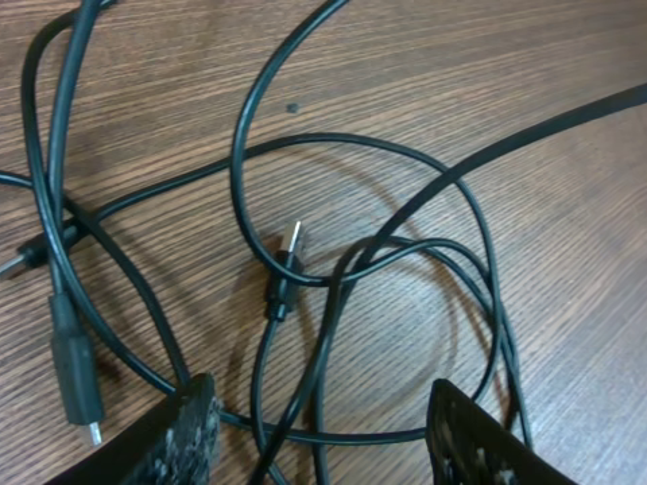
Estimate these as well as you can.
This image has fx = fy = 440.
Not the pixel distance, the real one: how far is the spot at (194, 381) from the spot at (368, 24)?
That's roughly 7.3 inches.
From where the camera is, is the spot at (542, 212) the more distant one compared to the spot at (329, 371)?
yes
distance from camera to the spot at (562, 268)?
Approximately 9.2 inches.
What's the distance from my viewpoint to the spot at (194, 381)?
Estimated at 3.4 inches.
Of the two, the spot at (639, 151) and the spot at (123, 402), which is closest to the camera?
It looks like the spot at (123, 402) is nearer.
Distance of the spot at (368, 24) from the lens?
The depth is 8.2 inches.
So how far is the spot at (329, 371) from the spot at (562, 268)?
It comes to 6.0 inches.
